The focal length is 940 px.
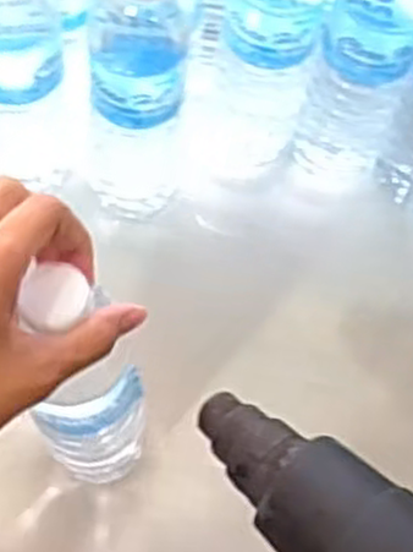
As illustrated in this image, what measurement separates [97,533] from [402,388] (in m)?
0.213

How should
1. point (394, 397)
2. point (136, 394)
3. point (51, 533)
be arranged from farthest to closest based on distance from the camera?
point (394, 397)
point (51, 533)
point (136, 394)

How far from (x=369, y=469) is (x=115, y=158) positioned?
1.103 feet

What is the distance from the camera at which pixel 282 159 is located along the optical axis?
683 mm

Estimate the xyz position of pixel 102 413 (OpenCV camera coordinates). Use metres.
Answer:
(-0.051, 0.066, 0.450)

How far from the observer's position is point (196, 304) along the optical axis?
0.626 meters

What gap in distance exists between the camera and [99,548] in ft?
1.771

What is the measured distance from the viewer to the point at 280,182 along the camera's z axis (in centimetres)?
66.6

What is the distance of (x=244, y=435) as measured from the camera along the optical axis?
1.357 ft

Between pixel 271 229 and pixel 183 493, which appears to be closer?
pixel 183 493

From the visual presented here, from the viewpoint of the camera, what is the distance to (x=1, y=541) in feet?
1.752

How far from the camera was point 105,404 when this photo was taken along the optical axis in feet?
1.448

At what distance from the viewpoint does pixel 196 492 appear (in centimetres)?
55.8

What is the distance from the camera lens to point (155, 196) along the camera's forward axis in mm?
645

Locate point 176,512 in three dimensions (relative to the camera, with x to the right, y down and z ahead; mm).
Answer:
(-18, 140, 552)

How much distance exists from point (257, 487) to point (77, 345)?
0.100 meters

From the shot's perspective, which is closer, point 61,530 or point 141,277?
point 61,530

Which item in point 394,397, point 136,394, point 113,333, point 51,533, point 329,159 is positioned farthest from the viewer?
point 329,159

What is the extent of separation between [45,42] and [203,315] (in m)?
0.202

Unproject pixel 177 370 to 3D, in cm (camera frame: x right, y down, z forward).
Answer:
(-1.9, 6.1, 60.8)

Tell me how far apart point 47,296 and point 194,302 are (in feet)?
0.805

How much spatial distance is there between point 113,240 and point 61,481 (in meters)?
0.172

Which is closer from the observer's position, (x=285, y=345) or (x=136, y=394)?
(x=136, y=394)
